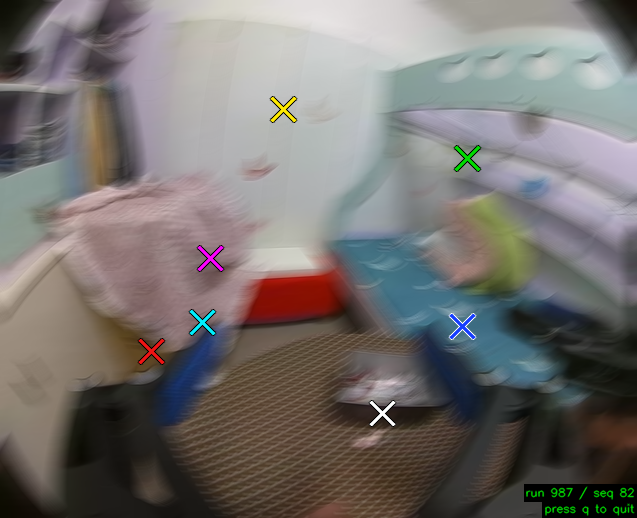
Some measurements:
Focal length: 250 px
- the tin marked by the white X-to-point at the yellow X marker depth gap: 0.94 meters
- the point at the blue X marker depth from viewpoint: 0.92 meters
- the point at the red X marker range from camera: 0.78 meters
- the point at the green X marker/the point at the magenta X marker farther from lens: the point at the green X marker
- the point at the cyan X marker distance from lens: 0.78 meters
